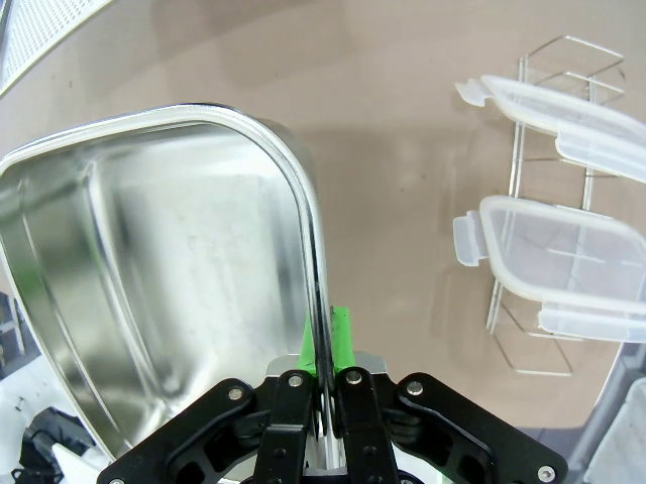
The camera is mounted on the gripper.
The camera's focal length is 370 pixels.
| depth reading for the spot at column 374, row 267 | 15.7 inches |
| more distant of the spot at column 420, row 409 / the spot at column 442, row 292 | the spot at column 442, row 292 |
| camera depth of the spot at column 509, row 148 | 13.3 inches |
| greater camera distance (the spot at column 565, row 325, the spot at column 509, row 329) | the spot at column 509, row 329 |
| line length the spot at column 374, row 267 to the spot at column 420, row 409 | 12.1 inches |
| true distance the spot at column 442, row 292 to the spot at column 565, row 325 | 7.3 inches |
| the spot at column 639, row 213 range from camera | 12.3 inches |
